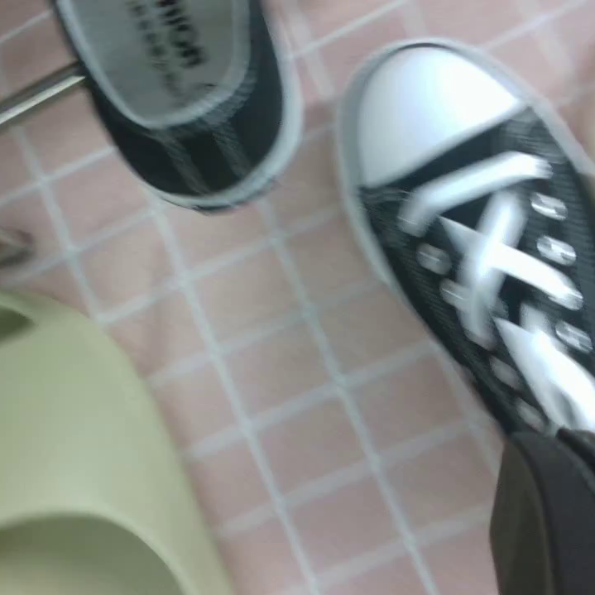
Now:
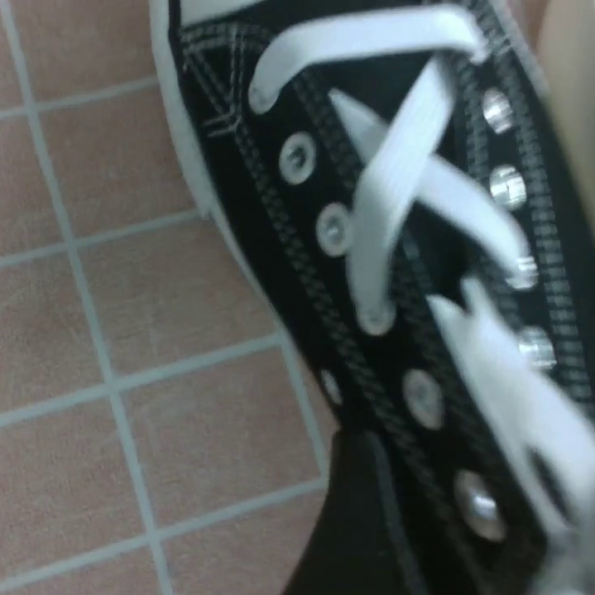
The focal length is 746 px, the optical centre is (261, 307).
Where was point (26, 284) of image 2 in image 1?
[287, 336]
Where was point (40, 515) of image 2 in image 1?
[315, 462]
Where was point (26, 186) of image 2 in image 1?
[278, 281]
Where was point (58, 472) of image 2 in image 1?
[321, 438]
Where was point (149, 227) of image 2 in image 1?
[350, 293]
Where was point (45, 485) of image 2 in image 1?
[315, 445]
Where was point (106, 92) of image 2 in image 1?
[314, 218]
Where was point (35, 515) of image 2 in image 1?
[313, 462]
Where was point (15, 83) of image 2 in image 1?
[263, 223]
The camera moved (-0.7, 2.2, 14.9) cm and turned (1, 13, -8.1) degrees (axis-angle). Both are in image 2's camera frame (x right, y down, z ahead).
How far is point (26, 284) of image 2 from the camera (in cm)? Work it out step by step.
In image 1: (287, 336)
Lens distortion: small
Without the rotation = (287, 336) rotated by (-1, -13, 8.1) degrees = (111, 341)
Shift in x = 111 − 26 = 85 px
Pixels from centre = 111 − 261 = -150 px
Depth = (focal length × move right − pixels from centre × move ahead) ÷ shift = (746 × (-0.7) − (-150) × 14.9) ÷ 85 = (-522.2 − (-2235)) ÷ 85 = 1712.8 ÷ 85 = 20.2 cm
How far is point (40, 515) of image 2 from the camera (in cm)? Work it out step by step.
In image 1: (315, 462)
Lens distortion: small
Without the rotation = (315, 462) rotated by (-1, -13, 8.1) degrees = (121, 472)
Shift in x = 121 − 40 = 81 px
Pixels from centre = 121 − 261 = -140 px
Depth = (focal length × move right − pixels from centre × move ahead) ÷ shift = (746 × (-0.7) − (-140) × 14.9) ÷ 81 = (-522.2 − (-2086)) ÷ 81 = 1563.8 ÷ 81 = 19.3 cm
